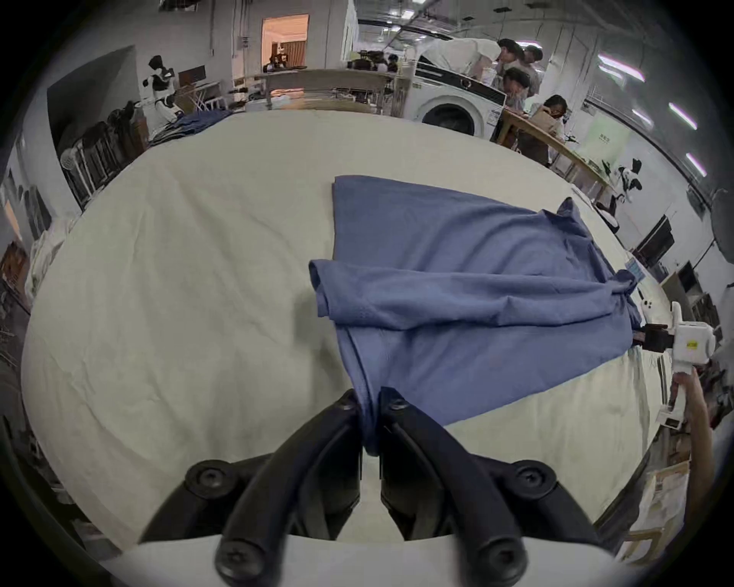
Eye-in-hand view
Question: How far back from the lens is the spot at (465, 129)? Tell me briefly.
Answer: That's 101cm.

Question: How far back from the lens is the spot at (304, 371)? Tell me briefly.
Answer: That's 15cm.

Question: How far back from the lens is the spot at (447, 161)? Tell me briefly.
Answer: That's 39cm.

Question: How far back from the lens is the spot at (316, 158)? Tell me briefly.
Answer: That's 31cm.

